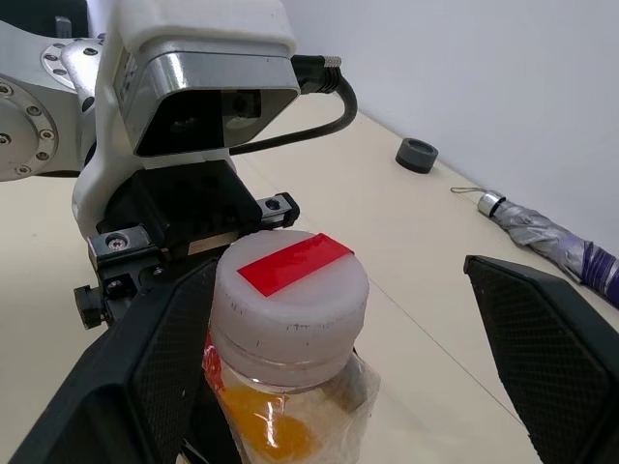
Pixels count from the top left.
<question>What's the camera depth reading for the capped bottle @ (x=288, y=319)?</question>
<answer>~0.090 m</answer>
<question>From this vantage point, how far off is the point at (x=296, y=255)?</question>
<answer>~0.109 m</answer>
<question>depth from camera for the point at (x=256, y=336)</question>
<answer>~0.092 m</answer>
